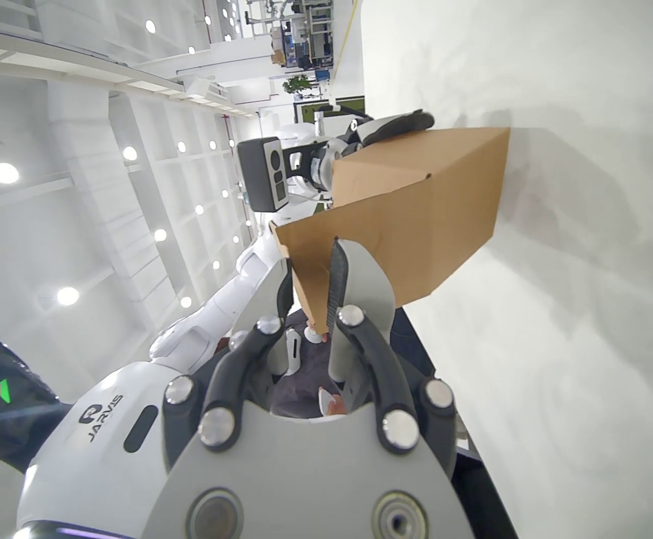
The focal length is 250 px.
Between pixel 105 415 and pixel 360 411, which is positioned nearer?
pixel 360 411

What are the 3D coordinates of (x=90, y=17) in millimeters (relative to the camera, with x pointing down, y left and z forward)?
(-3507, 3361, 3044)

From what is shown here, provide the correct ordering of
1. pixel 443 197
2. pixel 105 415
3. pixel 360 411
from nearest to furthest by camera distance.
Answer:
pixel 360 411 < pixel 443 197 < pixel 105 415

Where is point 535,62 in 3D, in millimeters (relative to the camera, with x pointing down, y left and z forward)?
(-119, -132, 132)

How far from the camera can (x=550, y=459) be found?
0.150 meters

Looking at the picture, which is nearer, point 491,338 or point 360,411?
point 360,411

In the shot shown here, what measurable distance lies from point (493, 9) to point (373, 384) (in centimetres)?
25.7

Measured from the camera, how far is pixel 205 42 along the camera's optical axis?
5283 mm

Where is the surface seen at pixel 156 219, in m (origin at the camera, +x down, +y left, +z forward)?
(-0.784, 3.398, 4.953)

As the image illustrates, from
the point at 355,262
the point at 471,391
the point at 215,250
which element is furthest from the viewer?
the point at 215,250

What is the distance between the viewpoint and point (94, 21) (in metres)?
3.115

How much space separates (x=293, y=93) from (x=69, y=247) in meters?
5.681

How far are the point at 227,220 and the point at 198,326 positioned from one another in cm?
703.2

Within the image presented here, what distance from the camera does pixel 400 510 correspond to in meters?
0.044

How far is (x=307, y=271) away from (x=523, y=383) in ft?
0.641

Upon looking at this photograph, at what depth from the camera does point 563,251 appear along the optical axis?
13.4 cm

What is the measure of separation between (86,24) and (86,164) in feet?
6.604

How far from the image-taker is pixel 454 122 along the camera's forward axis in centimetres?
23.0

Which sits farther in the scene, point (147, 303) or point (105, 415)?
point (147, 303)

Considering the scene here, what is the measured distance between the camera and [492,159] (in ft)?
0.517

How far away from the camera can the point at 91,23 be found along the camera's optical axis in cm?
307.3

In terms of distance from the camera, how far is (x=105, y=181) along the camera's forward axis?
12.688ft

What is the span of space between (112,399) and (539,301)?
54.3cm
